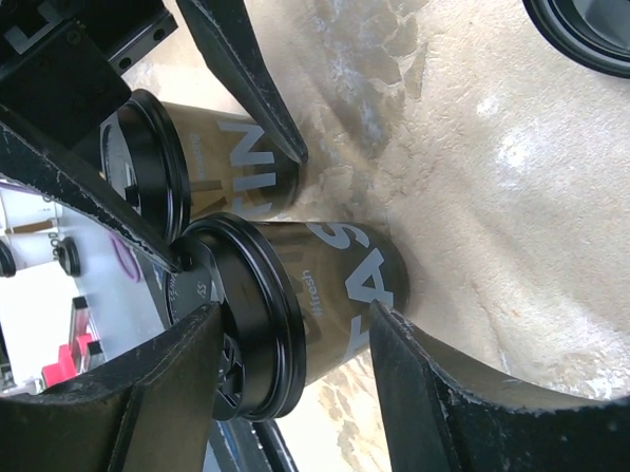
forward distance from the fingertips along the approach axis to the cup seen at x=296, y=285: 0.4 inches.
